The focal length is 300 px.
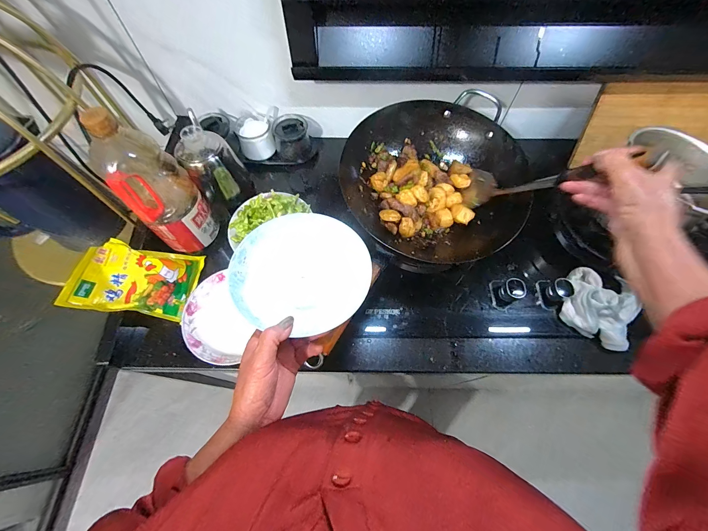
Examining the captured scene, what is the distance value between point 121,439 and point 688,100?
2031 mm

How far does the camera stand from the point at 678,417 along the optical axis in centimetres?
22.5

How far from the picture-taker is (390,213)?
0.54 metres

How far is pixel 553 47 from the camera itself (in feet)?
1.75

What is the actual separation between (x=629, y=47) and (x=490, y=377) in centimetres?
104.6

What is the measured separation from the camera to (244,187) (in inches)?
26.81

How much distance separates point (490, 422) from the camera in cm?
116.8

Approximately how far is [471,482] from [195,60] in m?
0.83

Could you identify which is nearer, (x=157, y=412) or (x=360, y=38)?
(x=360, y=38)

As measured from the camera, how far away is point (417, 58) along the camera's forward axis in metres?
0.55

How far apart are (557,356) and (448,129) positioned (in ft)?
1.56

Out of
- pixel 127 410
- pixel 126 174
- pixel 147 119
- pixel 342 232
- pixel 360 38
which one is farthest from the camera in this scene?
pixel 127 410

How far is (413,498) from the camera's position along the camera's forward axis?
0.19 metres

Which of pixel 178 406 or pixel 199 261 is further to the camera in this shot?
pixel 178 406

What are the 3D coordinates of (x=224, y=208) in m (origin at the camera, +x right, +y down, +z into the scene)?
(-0.272, -0.120, 0.632)

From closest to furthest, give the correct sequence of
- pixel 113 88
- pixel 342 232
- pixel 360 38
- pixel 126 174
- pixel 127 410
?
pixel 342 232
pixel 126 174
pixel 360 38
pixel 113 88
pixel 127 410

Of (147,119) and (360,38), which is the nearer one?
(360,38)

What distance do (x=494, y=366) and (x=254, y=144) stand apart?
2.285ft

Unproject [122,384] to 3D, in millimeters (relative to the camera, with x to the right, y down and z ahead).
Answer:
(-956, 494, 1245)

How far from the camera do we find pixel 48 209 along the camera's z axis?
0.67 metres

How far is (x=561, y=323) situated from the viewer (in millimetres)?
558

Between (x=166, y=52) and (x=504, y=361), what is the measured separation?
2.940ft

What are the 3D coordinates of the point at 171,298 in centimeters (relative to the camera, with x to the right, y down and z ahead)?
(-33.4, 6.0, 55.1)
